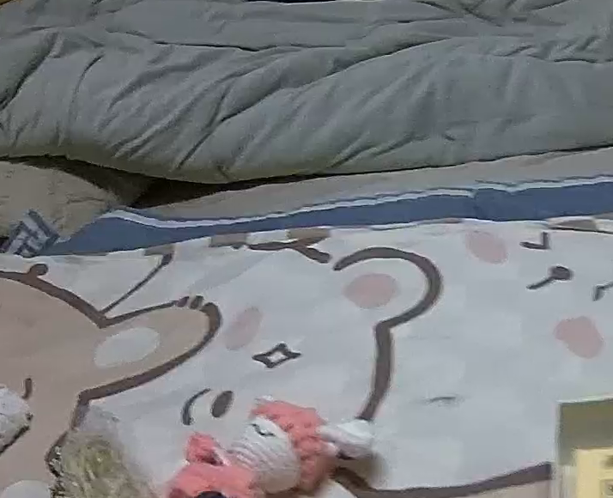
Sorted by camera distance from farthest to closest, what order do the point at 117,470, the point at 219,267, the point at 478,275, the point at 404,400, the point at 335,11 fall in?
the point at 335,11
the point at 219,267
the point at 478,275
the point at 404,400
the point at 117,470

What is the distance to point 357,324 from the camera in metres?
0.474

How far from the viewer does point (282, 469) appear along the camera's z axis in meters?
0.340

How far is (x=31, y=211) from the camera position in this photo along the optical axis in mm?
749

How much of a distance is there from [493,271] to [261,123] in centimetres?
37.5

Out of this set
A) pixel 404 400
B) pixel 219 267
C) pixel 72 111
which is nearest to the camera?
pixel 404 400

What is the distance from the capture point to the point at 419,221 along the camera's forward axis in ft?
1.806

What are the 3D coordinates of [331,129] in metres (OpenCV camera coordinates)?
(0.026, -0.138, 0.734)

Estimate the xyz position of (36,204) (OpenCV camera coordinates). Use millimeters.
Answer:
(-345, -64, 762)

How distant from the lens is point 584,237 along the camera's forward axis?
494mm

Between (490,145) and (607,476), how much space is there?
482mm

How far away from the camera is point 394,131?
720 mm

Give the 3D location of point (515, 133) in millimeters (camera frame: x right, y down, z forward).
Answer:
(230, -135, 687)

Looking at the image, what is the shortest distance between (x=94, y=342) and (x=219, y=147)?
0.299 metres

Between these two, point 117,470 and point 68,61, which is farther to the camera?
point 68,61

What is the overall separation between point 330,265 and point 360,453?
225 millimetres

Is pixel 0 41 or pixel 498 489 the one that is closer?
pixel 498 489

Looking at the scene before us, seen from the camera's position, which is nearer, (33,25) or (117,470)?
(117,470)

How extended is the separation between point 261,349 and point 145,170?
15.68 inches

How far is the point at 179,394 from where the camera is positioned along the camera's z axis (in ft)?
1.515

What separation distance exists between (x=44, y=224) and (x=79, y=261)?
0.132 metres

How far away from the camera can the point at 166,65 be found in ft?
2.607

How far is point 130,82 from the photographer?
0.766m
